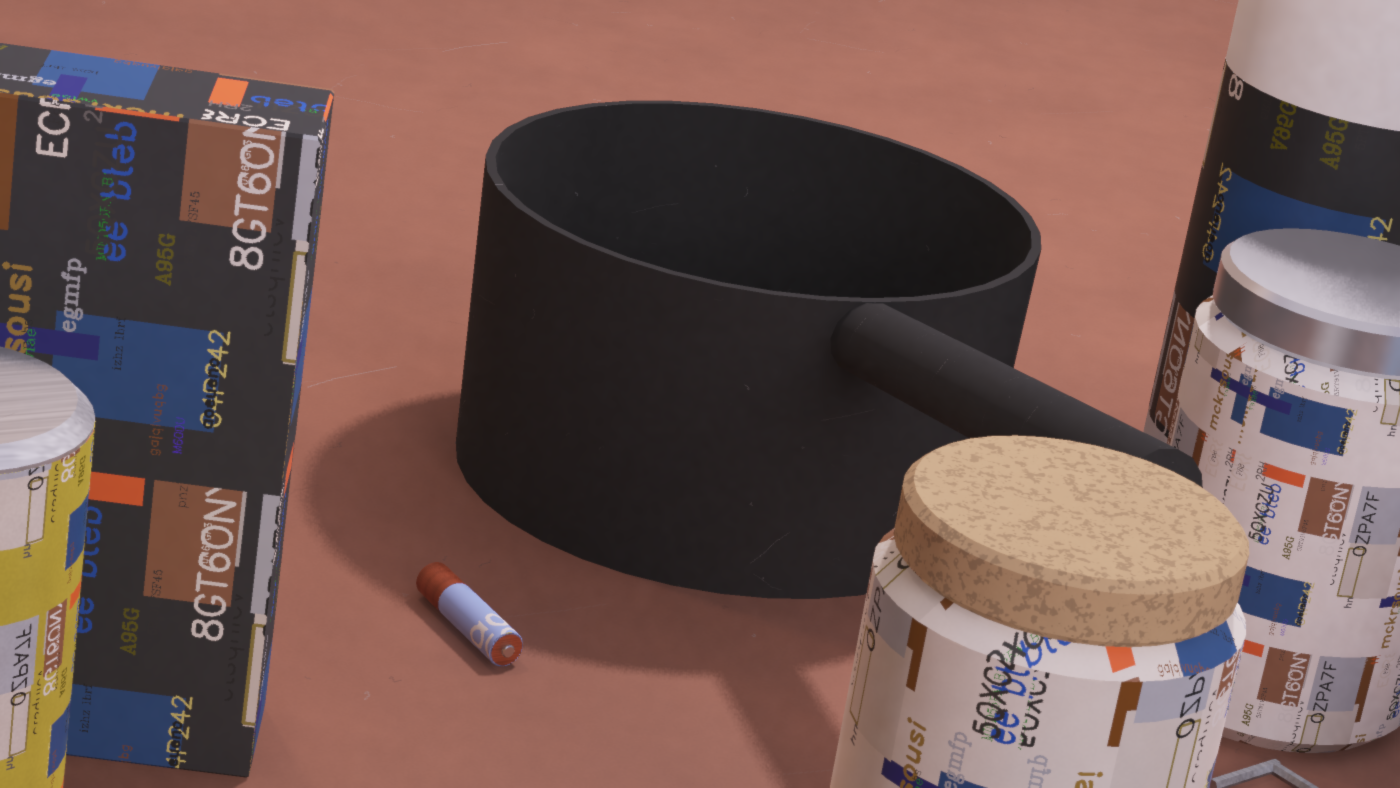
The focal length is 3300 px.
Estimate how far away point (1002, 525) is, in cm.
67.2
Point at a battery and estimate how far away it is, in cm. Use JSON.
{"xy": [469, 614], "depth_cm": 90.1}
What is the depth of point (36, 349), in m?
0.77
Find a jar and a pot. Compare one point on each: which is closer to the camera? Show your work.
Jar: at (1045, 625), depth ≈ 65.9 cm
Pot: at (737, 380), depth ≈ 93.0 cm
Compare the depths: 65.9 < 93.0
Answer: jar
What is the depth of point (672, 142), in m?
1.07
